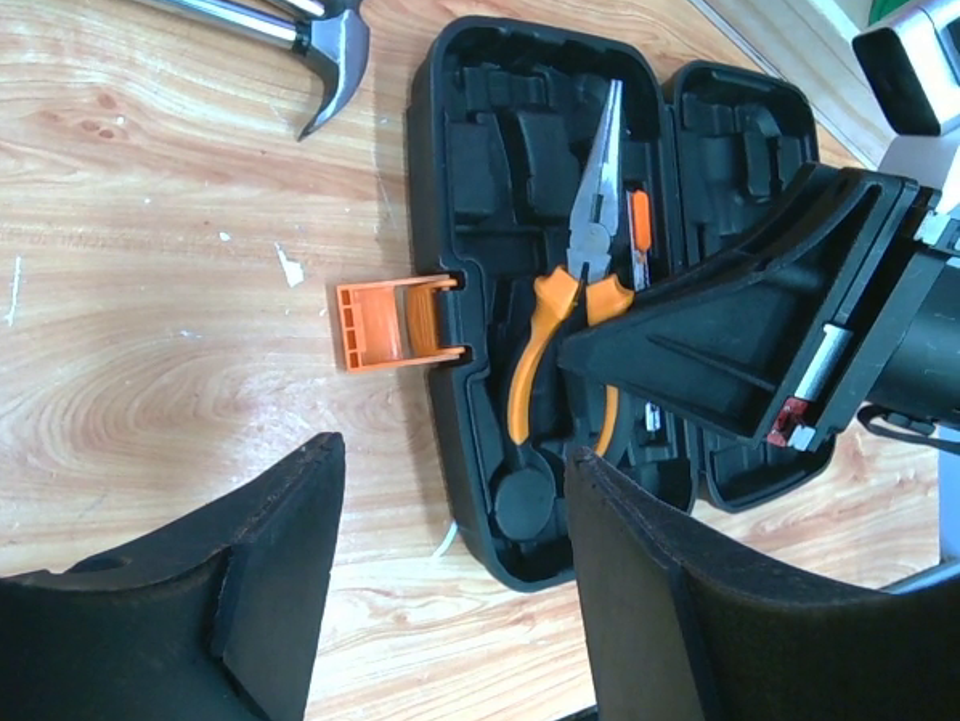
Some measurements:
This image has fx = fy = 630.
The lateral move that lines the hand up with the pliers at (597, 201) is 5.3 cm to the right.
The lateral move that lines the hand up with the hammer at (326, 32) is 5.4 cm to the left.
The lateral move that lines the hand up with the tool case at (508, 92) is 2.1 cm to the right.
Counting only the direction the gripper points, the pliers at (597, 201) is ahead of the jaw tips by 12.7 cm.
The approach depth from the fingertips to the tool case at (508, 92) is about 22.3 cm.
